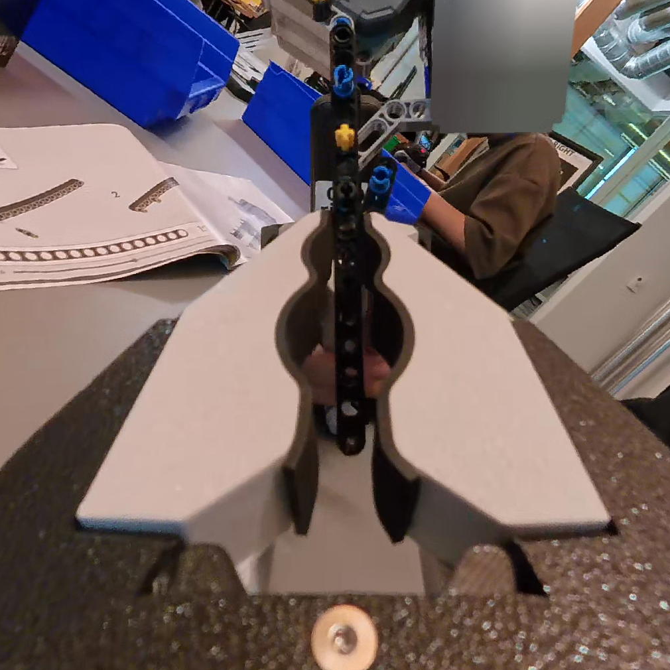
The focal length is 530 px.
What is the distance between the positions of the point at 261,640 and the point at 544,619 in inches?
1.07

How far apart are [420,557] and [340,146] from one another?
23.2cm

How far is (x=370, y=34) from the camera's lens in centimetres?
13.6

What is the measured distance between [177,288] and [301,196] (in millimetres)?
415

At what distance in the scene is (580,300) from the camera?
396.3 centimetres

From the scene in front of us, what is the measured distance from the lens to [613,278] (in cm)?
387.8

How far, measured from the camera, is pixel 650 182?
186.34 inches

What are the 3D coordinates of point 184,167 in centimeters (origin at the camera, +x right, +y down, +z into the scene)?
(-13.8, -16.0, 48.1)

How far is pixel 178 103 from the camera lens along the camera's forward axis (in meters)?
0.470

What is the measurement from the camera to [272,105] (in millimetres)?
799

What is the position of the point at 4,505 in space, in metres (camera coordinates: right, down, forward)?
(-0.040, 0.020, 0.069)

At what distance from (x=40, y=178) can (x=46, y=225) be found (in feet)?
0.147

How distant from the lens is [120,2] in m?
0.426

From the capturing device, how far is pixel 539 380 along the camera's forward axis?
85 mm

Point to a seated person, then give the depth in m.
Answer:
[504, 211], 1.112 m
